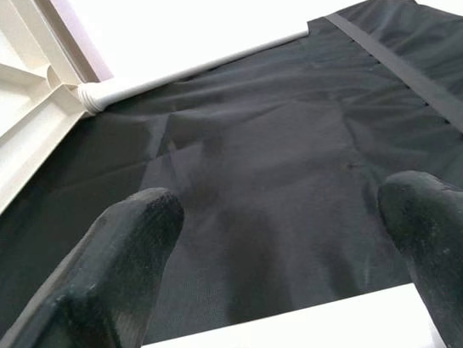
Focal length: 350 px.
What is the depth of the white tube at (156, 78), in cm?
59.0
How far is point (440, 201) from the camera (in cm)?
7.5
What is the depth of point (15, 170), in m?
0.387
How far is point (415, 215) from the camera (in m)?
0.082
